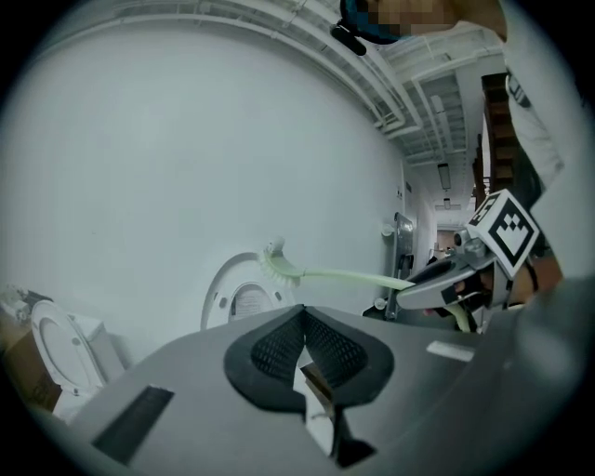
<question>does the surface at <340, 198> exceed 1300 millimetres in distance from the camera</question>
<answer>No.</answer>
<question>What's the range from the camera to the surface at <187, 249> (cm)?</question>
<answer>49.9 centimetres.</answer>
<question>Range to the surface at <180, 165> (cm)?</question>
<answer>46.3 centimetres.</answer>
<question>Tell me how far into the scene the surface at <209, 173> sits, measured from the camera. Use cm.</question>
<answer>53.1 centimetres.</answer>
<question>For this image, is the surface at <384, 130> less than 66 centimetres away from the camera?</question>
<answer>No.</answer>
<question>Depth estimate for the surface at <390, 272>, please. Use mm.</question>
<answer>1569 millimetres.</answer>
